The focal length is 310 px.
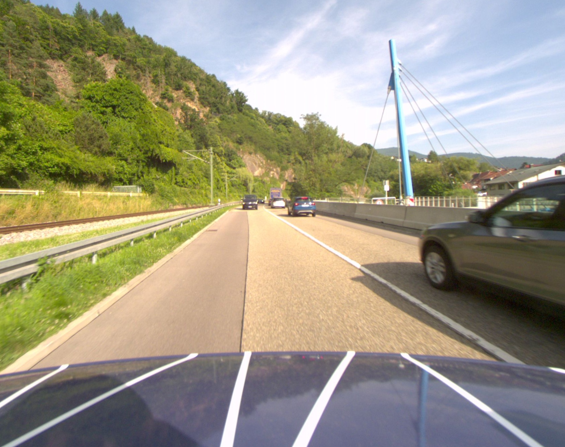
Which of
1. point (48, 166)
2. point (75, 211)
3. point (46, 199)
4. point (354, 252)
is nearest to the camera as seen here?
point (354, 252)

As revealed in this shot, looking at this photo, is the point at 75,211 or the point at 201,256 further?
the point at 75,211

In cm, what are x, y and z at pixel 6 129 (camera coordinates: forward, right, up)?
(1976, -2030, 686)

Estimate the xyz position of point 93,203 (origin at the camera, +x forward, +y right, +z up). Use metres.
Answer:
(22.88, -15.21, 1.57)

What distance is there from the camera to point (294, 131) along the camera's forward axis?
1747 inches

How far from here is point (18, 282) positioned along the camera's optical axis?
410 cm

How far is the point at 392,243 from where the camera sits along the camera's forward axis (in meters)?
10.9

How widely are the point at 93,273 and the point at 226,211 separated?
25.9m

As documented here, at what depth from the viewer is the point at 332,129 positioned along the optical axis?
5309 cm

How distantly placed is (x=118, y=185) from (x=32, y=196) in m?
16.1

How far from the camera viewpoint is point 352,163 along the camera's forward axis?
157ft

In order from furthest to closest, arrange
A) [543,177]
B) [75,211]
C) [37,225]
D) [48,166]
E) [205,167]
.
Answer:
1. [543,177]
2. [205,167]
3. [48,166]
4. [75,211]
5. [37,225]

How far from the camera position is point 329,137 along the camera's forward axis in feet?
152

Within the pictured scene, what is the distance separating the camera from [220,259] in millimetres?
8175

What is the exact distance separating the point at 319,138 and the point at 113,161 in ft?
112

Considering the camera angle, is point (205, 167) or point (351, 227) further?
point (205, 167)

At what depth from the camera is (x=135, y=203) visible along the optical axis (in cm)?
2963

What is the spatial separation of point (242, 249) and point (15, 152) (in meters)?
22.7

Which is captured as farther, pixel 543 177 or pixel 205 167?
pixel 543 177

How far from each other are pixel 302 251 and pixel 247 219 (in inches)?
506

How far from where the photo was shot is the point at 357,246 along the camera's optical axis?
10501mm

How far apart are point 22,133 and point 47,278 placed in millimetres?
27908

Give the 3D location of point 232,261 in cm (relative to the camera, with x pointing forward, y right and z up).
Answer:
(799, -135, -100)
